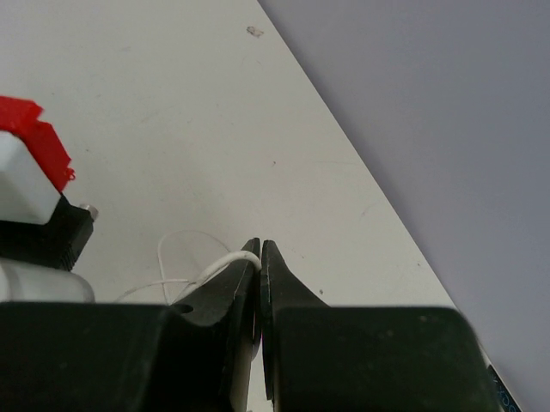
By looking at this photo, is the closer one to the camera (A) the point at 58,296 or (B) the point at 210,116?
(A) the point at 58,296

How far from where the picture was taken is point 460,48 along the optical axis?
42.7cm

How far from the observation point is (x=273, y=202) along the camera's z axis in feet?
1.65

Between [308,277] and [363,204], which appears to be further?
[363,204]

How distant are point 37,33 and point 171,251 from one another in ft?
1.13

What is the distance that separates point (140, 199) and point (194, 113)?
0.521ft

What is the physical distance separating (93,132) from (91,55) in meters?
0.12

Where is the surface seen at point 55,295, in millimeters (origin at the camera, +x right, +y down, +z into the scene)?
(-40, 16, 61)

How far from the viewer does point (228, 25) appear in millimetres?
588

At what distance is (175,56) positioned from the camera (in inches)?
20.53

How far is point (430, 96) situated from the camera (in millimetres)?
481

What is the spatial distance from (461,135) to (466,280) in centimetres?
24.6

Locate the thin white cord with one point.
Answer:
(219, 262)

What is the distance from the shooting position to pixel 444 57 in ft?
1.46

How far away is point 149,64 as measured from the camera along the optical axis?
49.7 centimetres

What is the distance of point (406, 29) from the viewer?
46.9 centimetres

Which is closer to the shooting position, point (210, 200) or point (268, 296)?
point (268, 296)

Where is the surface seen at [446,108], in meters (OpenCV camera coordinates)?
(0.242, -0.145, 0.471)
